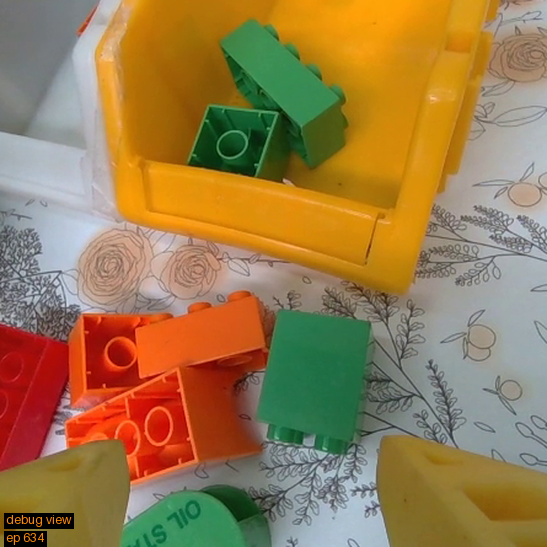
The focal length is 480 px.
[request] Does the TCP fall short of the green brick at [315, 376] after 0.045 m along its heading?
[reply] yes
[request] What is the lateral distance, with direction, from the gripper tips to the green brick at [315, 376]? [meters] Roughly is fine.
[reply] 0.02 m right
